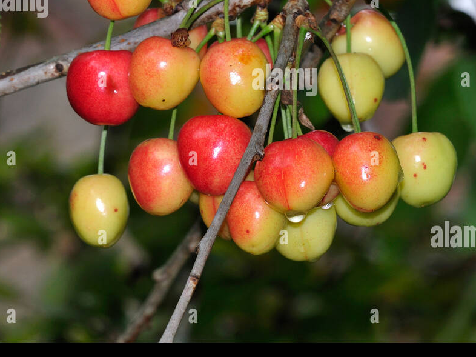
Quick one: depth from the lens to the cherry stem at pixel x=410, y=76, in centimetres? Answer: 29.2 cm
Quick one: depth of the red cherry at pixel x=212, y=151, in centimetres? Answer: 24.6 cm
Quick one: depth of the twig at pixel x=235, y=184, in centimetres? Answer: 22.4 cm
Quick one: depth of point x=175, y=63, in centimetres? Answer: 25.0 cm
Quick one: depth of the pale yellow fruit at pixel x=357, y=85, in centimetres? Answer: 27.7 cm
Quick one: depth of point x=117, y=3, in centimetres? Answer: 26.6 cm
